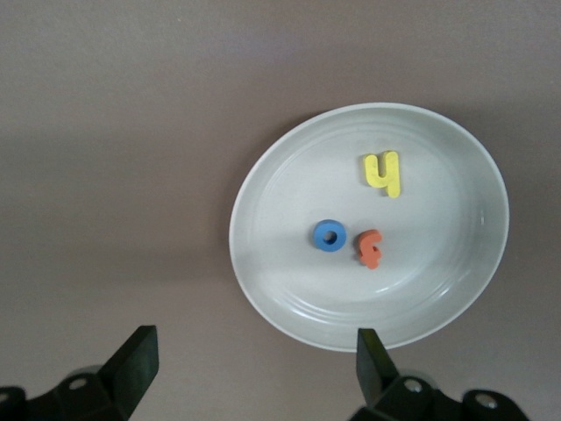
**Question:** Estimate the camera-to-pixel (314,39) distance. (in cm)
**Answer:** 21.8

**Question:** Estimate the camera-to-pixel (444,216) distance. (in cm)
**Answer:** 25.4

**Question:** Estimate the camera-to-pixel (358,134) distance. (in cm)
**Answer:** 23.2

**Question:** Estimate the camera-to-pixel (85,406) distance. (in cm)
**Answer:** 9.5

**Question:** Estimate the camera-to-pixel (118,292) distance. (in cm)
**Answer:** 29.5

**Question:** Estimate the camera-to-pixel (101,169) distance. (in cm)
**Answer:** 25.4

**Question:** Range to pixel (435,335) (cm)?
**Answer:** 30.3

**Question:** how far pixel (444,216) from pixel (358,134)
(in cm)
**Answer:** 9.2

